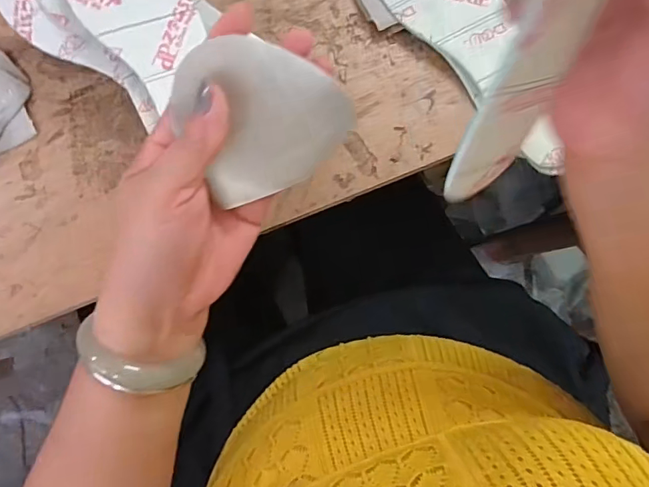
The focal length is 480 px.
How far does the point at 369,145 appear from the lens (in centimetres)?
36.7

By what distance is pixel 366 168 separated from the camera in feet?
1.198

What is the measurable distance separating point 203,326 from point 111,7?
228 mm

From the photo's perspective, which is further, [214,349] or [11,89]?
[214,349]

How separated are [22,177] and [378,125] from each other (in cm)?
28.1

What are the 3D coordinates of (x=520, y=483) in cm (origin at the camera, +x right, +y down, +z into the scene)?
(8.2, 10.1, 21.8)

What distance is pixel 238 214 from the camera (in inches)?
10.12

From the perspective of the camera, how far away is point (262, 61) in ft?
0.733

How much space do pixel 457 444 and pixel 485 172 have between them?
0.138 meters

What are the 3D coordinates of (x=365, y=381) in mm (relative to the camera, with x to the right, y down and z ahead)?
(26, 90, 329)

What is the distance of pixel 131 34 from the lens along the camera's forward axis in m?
0.309

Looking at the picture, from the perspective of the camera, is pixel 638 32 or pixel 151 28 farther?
pixel 151 28

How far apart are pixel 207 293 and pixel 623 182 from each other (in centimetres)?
20.9

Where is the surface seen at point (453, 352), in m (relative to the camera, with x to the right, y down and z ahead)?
(0.091, 0.076, 0.354)

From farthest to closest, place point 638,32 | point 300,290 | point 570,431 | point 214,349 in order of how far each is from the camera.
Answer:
point 300,290 → point 214,349 → point 570,431 → point 638,32

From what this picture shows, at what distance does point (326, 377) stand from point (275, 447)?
0.056 m

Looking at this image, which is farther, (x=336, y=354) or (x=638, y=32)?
(x=336, y=354)

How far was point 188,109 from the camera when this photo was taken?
221 millimetres

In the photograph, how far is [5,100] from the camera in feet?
1.153

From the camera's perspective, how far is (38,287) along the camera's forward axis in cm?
34.2

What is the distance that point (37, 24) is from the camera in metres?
0.321

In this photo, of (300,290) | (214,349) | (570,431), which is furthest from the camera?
(300,290)

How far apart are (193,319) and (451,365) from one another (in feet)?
0.587
